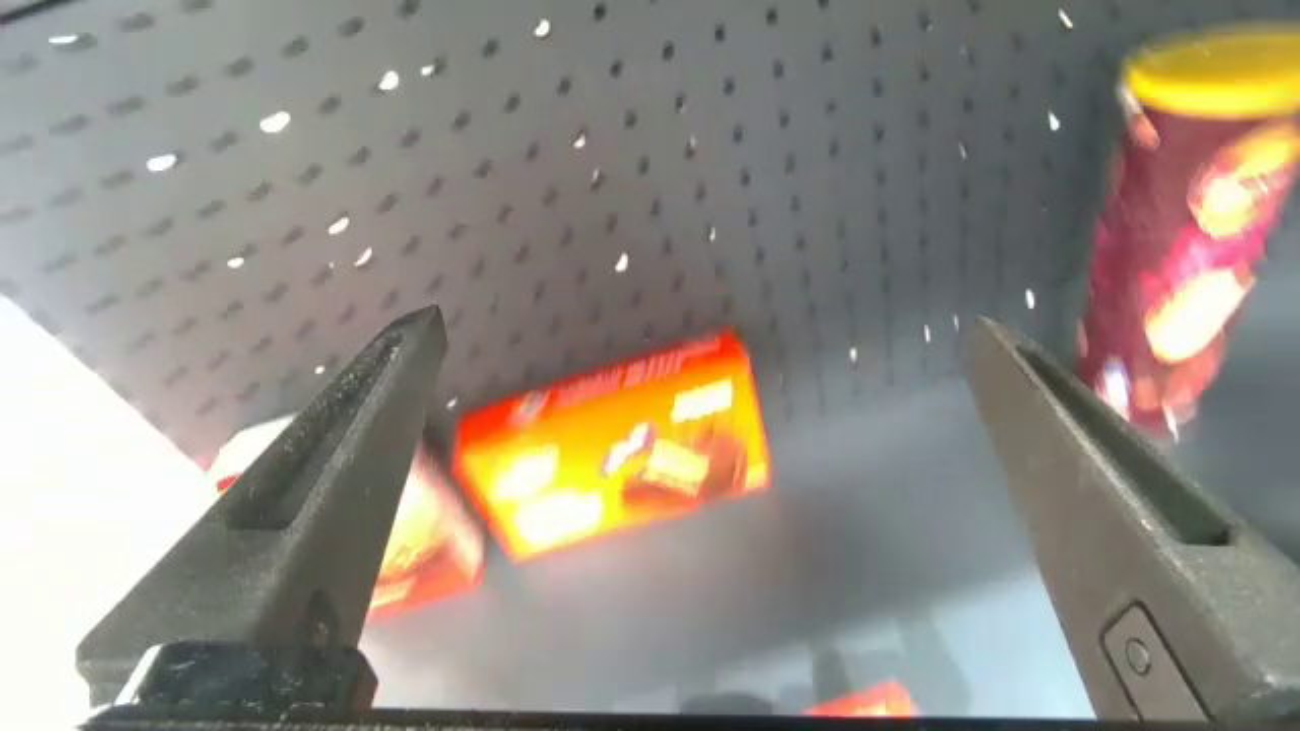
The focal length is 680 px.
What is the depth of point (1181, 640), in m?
0.068
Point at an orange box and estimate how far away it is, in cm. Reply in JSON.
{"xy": [606, 453], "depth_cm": 40.0}
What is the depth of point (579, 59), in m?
0.303
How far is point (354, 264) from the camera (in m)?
0.336
